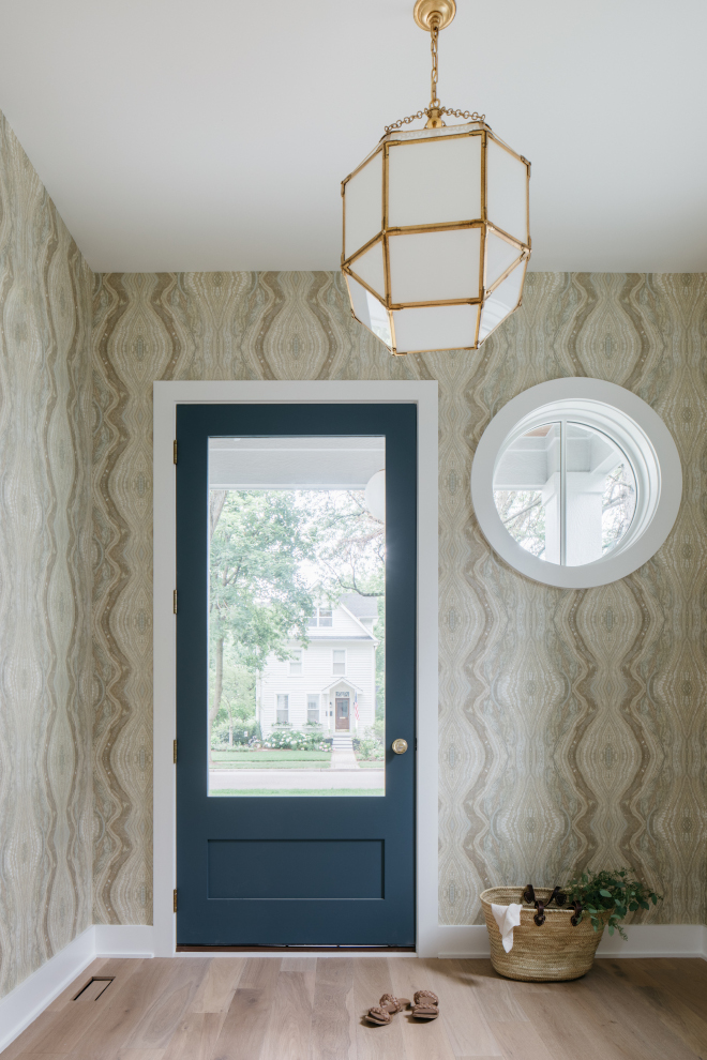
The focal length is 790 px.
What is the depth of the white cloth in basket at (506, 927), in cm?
267.6
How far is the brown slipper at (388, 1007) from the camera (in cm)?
249.0
